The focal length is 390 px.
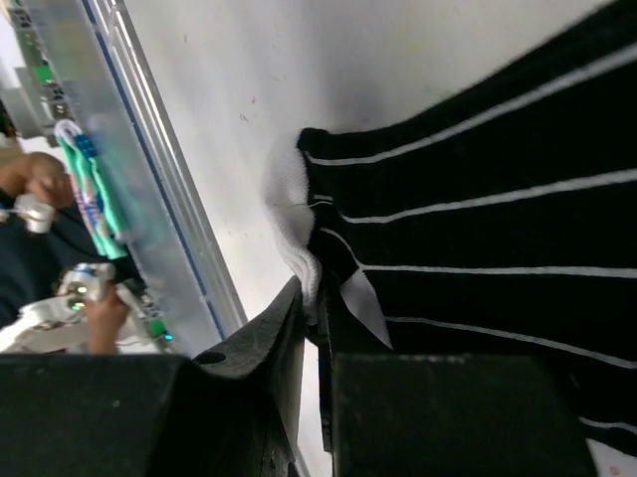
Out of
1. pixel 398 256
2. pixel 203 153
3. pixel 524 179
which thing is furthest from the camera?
pixel 203 153

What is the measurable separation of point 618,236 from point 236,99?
0.150 metres

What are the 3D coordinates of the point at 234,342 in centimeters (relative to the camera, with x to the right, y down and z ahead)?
(-2.0, 2.3, 8.6)

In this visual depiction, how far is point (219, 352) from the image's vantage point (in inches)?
3.09

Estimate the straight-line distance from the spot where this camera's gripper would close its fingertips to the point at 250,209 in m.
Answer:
0.072

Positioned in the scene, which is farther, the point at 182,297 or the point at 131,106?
the point at 182,297

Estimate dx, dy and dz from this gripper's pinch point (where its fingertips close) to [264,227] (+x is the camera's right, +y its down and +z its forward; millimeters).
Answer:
(-26, -23, 48)

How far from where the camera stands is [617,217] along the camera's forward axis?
6.3 centimetres

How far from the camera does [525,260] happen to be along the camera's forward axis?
0.079m

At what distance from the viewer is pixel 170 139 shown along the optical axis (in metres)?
0.267

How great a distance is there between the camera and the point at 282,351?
0.097m

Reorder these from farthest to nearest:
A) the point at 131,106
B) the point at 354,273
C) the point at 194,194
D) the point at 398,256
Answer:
the point at 131,106, the point at 194,194, the point at 354,273, the point at 398,256

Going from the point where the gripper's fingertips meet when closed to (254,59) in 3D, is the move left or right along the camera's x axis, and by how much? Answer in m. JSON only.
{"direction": "left", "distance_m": 0.022}

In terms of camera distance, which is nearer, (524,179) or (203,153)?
(524,179)

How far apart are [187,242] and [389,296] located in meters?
0.262

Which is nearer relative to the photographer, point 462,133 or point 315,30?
point 462,133

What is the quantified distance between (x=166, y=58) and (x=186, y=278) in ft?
0.772

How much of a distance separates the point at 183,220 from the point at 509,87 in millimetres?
290

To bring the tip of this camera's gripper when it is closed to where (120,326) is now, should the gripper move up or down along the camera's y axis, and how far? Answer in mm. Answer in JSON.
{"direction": "down", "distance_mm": 170}

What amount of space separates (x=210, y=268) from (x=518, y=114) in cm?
27.7

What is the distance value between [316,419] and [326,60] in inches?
8.53

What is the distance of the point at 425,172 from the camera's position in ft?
0.299

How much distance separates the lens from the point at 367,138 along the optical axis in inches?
4.20

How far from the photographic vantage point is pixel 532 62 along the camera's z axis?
0.226 ft

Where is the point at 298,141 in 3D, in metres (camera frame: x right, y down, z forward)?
(-0.010, -0.032, 0.131)

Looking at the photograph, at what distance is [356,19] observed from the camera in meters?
0.100

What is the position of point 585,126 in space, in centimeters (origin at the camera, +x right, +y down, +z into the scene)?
(4.1, -1.8, 6.2)
